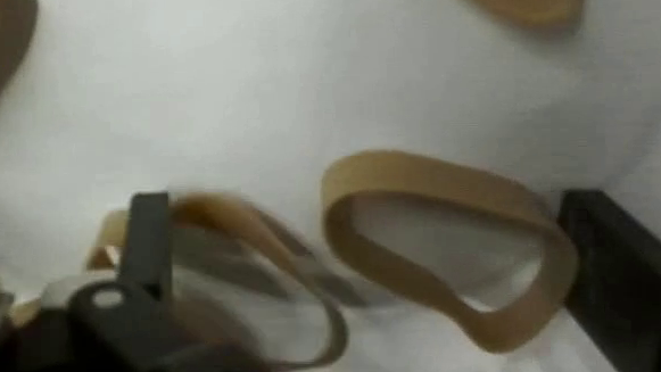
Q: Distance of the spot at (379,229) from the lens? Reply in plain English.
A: The range from the camera to the spot at (379,229) is 16.6 centimetres.
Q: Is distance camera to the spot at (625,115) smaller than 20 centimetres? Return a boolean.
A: True
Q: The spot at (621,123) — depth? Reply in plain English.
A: In this image, the depth of the spot at (621,123) is roughly 15.9 centimetres.
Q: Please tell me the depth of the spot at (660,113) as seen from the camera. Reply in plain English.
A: The estimated depth of the spot at (660,113) from the camera is 15.8 centimetres.
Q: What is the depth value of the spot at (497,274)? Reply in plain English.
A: The spot at (497,274) sits 17.1 centimetres from the camera.
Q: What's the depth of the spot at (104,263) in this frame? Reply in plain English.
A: From the lens, the spot at (104,263) is about 16.8 centimetres away.
